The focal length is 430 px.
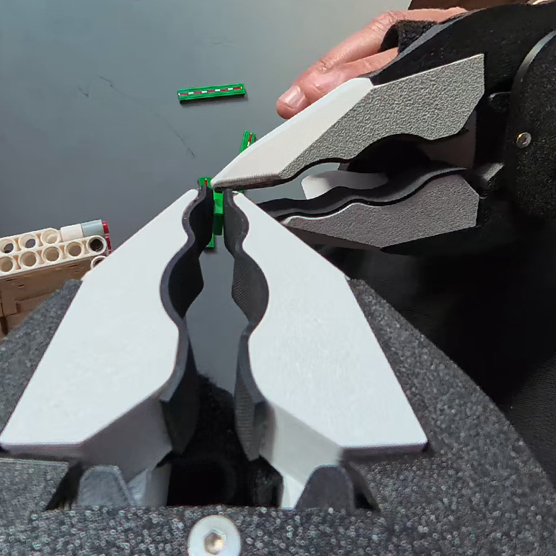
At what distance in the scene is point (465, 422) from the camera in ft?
0.244

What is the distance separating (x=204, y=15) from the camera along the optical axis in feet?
0.970

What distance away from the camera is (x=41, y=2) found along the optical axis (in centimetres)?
25.5

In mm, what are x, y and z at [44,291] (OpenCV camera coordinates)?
(-111, 6, 192)

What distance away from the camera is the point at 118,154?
0.881 feet

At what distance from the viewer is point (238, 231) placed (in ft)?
0.388

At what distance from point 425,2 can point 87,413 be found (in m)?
0.932

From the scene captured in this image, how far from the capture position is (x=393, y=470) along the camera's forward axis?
6.7cm

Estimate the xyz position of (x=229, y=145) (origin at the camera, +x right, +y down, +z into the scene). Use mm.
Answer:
(-37, -95, 296)

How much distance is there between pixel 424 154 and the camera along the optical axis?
0.192 metres

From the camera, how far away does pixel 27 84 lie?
0.820ft

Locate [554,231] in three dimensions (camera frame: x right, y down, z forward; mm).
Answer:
(144, -27, 254)

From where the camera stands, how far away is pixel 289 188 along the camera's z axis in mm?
304
